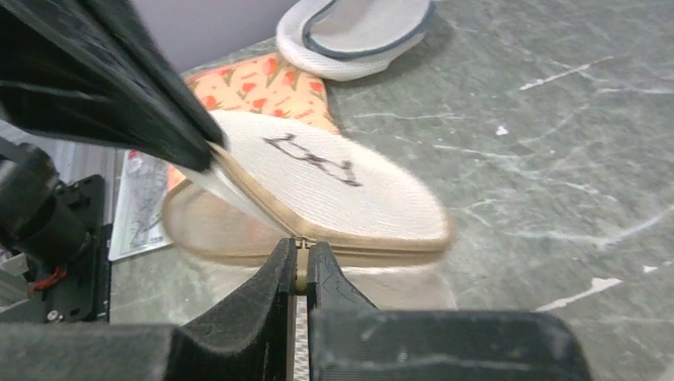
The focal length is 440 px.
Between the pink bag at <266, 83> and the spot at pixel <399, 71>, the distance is 16.8 cm.
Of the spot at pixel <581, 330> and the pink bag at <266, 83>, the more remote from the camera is the pink bag at <266, 83>.
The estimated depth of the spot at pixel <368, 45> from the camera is 52.5 cm.
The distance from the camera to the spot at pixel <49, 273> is 44.7 cm.
